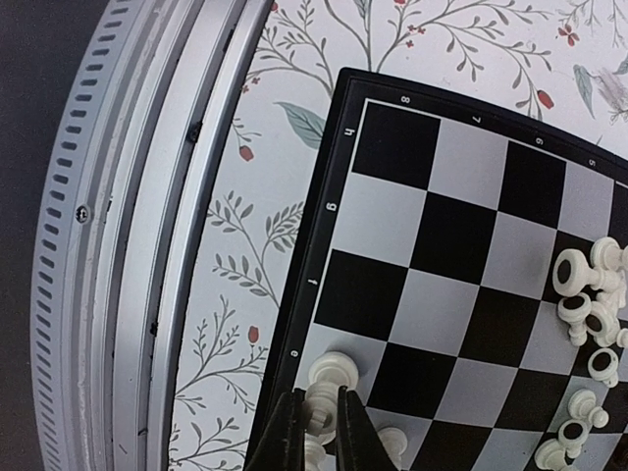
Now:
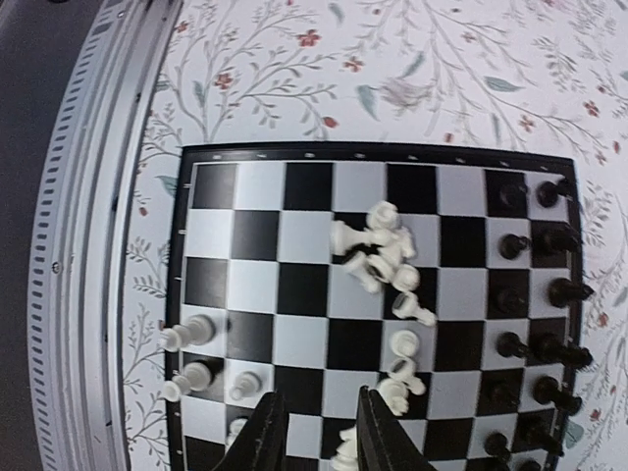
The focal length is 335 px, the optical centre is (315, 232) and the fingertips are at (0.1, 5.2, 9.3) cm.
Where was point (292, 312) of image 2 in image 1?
[478, 357]
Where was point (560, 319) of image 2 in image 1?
out of view
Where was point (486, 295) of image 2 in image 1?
out of view
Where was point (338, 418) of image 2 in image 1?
out of view
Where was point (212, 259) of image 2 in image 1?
[378, 262]
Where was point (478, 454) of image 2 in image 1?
out of view
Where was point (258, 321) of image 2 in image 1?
[429, 364]
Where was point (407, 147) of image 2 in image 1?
out of view
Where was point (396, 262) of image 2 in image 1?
[615, 315]
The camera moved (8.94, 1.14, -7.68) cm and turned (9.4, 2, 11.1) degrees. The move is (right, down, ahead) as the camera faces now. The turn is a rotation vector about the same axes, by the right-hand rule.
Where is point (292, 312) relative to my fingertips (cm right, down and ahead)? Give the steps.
Same point in image 1: (478, 357)
Lens distortion: too large to triangulate
Estimated depth ≈ 19.4 cm
Right of the camera = (x - centre x) × depth / focal length = (292 - 315) × 19.4 / 335 = -1.3 cm
Down from the camera = (y - centre y) × depth / focal length = (312 - 232) × 19.4 / 335 = 4.6 cm
From the fingertips = (right, down, depth) - fingertips = (-1.3, 4.6, 19.4) - (0.1, 5.2, 9.3) = (-1.4, -0.6, 10.1) cm
Between the fingers? no
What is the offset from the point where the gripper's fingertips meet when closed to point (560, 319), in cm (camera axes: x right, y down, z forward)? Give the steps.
Same point in image 1: out of view, so can't triangulate
Estimated depth ≈ 17.2 cm
Right of the camera ≈ 15.9 cm
Down from the camera ≈ 5.6 cm
From the fingertips = (right, down, depth) - fingertips = (15.9, 5.6, 17.2) - (0.1, 5.2, 9.3) = (15.8, 0.4, 7.9) cm
Between the fingers? no
